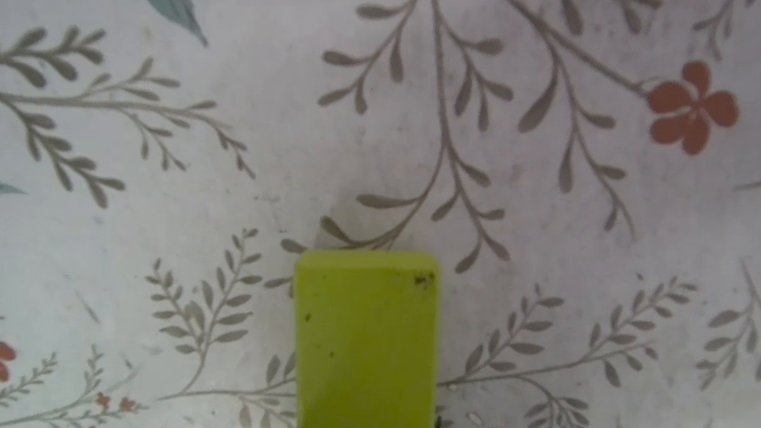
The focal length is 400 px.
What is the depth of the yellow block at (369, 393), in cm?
8.5
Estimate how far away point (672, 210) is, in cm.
9.4
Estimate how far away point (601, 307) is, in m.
0.099
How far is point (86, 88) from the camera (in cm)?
9.1
